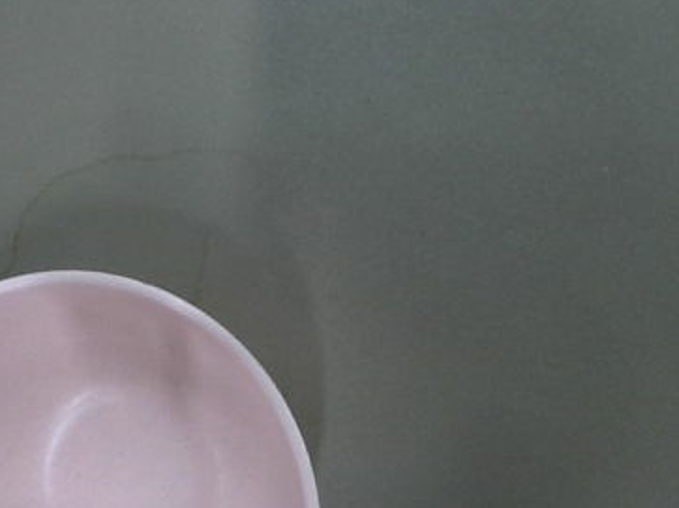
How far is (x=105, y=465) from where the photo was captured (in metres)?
0.24

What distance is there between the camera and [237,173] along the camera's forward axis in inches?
9.69

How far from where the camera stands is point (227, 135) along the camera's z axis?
0.25m

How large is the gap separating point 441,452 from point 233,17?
13.6 cm

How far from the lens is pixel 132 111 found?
24.8cm

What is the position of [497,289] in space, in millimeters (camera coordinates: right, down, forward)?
(43, 10, 243)

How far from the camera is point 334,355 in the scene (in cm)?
24.4

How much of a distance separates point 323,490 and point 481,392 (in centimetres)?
5.1

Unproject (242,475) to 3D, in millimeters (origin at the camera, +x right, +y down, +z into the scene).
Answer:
(-25, 58, 230)

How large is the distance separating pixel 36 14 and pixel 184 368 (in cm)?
11.6

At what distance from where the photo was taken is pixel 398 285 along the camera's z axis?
0.801 ft

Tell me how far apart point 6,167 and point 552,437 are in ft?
0.56

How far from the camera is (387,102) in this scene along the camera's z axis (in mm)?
246

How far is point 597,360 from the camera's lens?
242mm

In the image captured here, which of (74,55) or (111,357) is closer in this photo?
(111,357)

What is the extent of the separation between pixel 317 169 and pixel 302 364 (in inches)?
2.16

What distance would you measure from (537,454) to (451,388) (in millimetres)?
28

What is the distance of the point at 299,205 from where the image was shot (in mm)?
245

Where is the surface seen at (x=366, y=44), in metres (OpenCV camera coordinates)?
(0.008, -0.060, 0.247)
